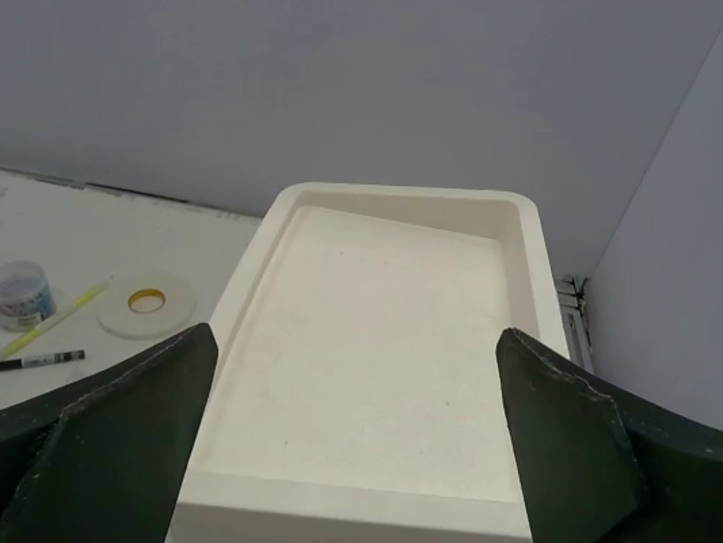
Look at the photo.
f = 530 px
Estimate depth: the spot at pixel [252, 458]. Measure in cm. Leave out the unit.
24.9
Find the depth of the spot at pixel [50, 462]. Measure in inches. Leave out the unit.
3.0
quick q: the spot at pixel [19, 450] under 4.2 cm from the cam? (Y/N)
N.
